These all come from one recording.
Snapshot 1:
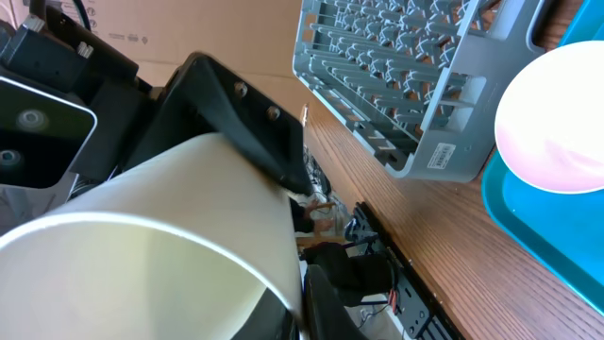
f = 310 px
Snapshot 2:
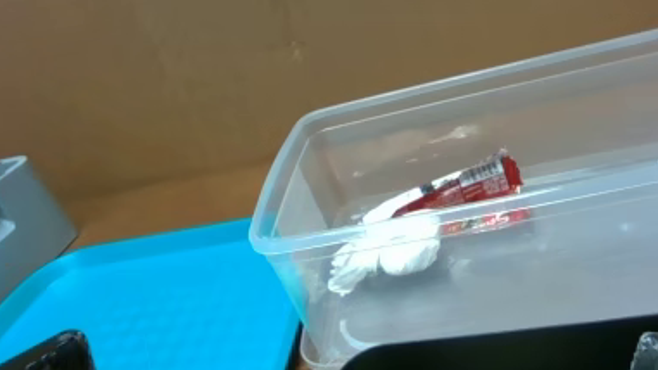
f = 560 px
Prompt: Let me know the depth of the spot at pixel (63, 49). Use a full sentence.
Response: The spot at pixel (63, 49) has a depth from the camera of 0.642 m.

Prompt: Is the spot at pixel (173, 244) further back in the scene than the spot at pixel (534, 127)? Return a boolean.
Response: True

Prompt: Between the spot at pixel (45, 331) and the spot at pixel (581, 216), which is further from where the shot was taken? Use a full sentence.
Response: Looking at the spot at pixel (581, 216) and the spot at pixel (45, 331), the one further back is the spot at pixel (45, 331).

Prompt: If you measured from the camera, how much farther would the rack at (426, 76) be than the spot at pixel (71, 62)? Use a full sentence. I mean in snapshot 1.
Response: Seen from the camera, the rack at (426, 76) lies further off than the spot at pixel (71, 62) by about 0.300 m.

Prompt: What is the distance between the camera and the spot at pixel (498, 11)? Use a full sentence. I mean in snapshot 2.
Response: In camera coordinates, the spot at pixel (498, 11) has a depth of 0.546 m.

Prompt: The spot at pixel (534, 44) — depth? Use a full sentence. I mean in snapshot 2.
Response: The camera sees the spot at pixel (534, 44) at a depth of 0.557 m.

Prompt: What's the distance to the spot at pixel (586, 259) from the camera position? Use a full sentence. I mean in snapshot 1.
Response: The camera is separated from the spot at pixel (586, 259) by 0.272 m.

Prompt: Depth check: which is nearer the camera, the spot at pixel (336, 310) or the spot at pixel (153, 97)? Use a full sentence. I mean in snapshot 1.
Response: Of the spot at pixel (336, 310) and the spot at pixel (153, 97), the shallower in depth is the spot at pixel (336, 310).

